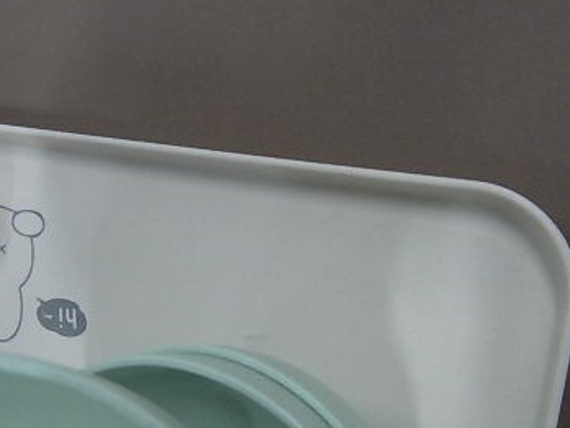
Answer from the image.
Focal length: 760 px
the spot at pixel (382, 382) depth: 26.1cm
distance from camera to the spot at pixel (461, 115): 25.1cm
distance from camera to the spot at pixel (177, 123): 29.8cm
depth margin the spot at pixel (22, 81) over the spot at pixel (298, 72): 5.7cm
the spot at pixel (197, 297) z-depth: 29.3cm
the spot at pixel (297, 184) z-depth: 27.5cm
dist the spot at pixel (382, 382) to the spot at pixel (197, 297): 8.0cm
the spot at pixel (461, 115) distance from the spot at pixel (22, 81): 19.3cm
